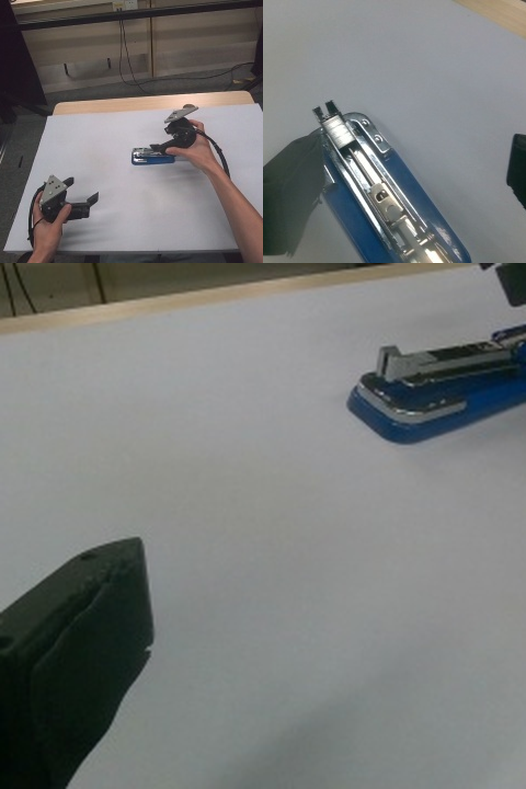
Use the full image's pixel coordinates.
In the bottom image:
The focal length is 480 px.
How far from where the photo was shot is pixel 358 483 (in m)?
0.232

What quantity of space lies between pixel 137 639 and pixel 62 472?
179 millimetres

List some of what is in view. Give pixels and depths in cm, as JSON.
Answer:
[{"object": "stapler", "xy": [480, 373], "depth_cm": 27.3}]

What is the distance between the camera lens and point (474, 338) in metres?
0.360

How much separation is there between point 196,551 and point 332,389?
0.157 m

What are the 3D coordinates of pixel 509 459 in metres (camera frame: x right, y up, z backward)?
(0.134, 0.036, -0.244)

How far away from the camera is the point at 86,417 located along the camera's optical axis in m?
0.279

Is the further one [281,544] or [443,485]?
[443,485]

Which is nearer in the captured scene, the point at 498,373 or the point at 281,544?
the point at 281,544

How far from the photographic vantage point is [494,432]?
0.863 ft

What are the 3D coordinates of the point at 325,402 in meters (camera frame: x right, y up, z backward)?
(0.039, 0.076, -0.289)

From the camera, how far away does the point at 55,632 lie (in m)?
0.068

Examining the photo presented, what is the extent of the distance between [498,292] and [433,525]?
0.354 metres

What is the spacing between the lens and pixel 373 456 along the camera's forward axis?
0.812ft

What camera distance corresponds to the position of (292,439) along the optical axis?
0.261 metres

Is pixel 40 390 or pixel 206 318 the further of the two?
pixel 206 318

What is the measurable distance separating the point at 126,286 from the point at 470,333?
1.300 metres

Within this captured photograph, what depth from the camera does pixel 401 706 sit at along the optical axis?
0.149 meters
